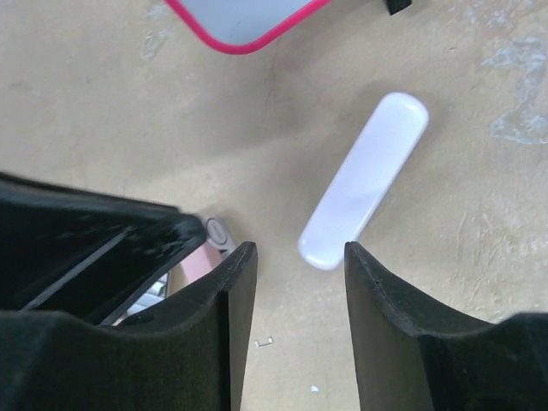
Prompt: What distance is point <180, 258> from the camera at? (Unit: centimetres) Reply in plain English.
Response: The camera is separated from point <180, 258> by 16.0cm.

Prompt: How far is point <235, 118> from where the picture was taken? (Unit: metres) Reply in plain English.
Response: The camera sees point <235, 118> at a depth of 0.258m.

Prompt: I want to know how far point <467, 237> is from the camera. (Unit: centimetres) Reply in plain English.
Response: Relative to the camera, point <467, 237> sits at a depth of 22.0cm.

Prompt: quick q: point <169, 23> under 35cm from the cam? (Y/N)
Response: Y

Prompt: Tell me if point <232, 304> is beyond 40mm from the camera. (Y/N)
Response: Y

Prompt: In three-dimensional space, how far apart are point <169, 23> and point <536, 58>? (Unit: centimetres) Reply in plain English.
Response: Point <169, 23> and point <536, 58> are 23.0cm apart.

